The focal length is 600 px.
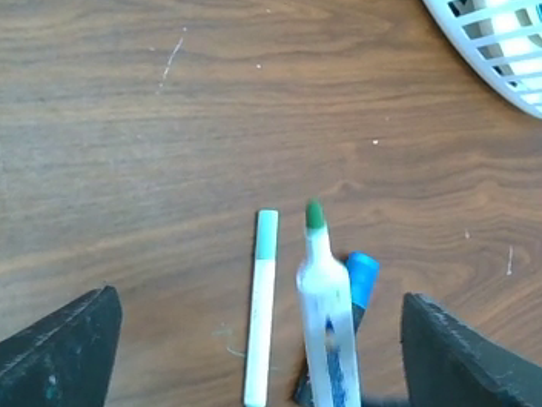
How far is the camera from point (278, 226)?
0.379 metres

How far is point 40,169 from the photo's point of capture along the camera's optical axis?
0.302 metres

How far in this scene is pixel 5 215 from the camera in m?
0.293

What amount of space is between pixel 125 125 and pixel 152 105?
0.020 meters

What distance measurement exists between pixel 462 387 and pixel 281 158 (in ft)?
0.960

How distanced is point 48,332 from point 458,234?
40.8 cm

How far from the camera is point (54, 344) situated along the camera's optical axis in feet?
0.351

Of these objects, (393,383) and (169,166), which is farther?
(393,383)

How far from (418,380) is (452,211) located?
362mm

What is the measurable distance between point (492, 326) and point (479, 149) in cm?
14.8

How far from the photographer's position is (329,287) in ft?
0.458

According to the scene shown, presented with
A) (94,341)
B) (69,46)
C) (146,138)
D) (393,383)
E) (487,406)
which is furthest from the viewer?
(393,383)

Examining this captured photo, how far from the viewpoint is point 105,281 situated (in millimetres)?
318

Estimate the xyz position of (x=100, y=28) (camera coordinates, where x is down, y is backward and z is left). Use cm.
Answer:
(-9.3, -32.2, 9.1)

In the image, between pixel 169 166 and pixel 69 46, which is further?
pixel 169 166

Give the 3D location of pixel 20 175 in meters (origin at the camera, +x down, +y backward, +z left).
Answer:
(-0.014, -0.297, 0.123)

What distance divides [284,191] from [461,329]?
0.270 m

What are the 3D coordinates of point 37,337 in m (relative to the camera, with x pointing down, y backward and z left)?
(0.025, -0.111, 0.043)

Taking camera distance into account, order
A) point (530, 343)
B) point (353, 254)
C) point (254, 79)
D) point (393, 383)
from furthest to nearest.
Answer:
point (530, 343)
point (393, 383)
point (353, 254)
point (254, 79)

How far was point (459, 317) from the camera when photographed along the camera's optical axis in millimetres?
470

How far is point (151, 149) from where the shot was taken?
1.097 ft

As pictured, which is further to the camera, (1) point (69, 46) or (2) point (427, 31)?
(2) point (427, 31)

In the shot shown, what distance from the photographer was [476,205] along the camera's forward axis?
1.595 feet
